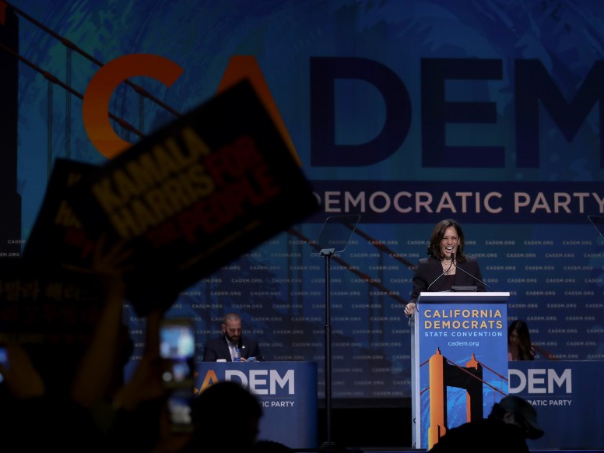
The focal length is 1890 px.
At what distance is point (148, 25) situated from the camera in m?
17.2

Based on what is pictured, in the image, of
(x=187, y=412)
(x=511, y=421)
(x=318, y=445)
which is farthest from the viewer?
(x=318, y=445)

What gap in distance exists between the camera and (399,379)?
55.7 ft

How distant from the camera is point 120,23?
56.2 ft

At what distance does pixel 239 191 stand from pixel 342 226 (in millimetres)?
11123

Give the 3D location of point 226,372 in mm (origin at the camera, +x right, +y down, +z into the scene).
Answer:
(-495, 953, 12310)

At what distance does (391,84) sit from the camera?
17.5m

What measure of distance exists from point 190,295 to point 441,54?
3.29 meters

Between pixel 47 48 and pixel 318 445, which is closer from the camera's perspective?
pixel 318 445

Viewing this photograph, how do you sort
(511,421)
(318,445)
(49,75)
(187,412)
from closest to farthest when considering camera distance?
(187,412), (511,421), (318,445), (49,75)

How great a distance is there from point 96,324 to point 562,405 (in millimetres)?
9249

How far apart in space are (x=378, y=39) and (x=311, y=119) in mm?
977

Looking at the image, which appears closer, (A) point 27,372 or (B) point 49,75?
(A) point 27,372

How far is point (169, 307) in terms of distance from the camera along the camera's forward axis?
3118 millimetres

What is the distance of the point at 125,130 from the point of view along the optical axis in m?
17.0

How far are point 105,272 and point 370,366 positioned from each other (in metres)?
14.0

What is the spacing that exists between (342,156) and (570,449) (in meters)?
6.12

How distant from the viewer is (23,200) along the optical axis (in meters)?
16.9

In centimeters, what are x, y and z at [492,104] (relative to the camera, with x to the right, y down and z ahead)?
(178, -114, 1761)

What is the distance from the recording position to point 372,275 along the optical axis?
56.0 ft

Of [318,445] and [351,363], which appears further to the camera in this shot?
[351,363]

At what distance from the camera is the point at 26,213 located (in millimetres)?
16860

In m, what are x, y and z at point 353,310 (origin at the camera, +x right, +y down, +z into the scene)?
(0.47, 0.75, 17.02)
